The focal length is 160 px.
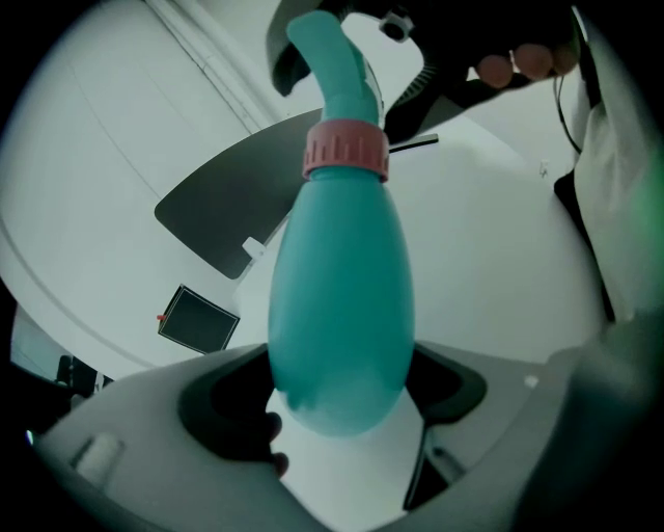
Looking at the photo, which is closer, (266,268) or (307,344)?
(307,344)

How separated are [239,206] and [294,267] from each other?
354mm

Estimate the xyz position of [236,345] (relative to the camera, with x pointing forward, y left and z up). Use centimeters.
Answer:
(21.7, 16.0, -13.2)

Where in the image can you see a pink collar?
[347, 152]

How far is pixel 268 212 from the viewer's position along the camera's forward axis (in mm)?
379

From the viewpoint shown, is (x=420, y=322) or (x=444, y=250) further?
(x=444, y=250)

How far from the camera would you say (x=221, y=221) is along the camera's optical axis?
29.0 centimetres

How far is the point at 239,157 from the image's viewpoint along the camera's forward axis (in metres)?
0.300

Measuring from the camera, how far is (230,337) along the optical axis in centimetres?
23.4

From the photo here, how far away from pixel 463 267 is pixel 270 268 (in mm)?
315

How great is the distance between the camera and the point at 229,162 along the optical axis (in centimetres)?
28.5

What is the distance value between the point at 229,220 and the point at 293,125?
392 mm

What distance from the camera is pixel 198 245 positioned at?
25.6 centimetres

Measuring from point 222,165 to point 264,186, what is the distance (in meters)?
0.114

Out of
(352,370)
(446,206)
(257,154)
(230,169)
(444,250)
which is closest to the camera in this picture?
(352,370)

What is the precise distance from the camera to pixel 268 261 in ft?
1.109

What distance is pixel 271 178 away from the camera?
0.377m

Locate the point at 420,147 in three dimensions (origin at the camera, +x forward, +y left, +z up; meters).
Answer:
(0.347, -0.246, 0.334)
